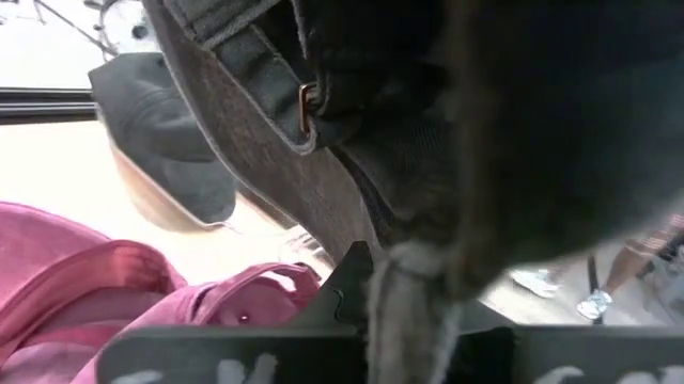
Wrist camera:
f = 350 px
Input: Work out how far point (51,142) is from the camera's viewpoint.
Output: The camera sees point (51,142) at a depth of 43.3 cm.
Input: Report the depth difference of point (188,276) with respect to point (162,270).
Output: From the camera, point (188,276) is more distant than point (162,270) by 10.1 cm.
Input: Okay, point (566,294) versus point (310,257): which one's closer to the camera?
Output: Point (566,294) and point (310,257) differ in depth, and the closer of them is point (310,257).
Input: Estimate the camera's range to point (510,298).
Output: The estimated depth of point (510,298) from the camera is 208.2 cm.
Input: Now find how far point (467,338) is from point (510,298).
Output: The actual distance between point (510,298) and point (467,338) is close to 234.5 cm.
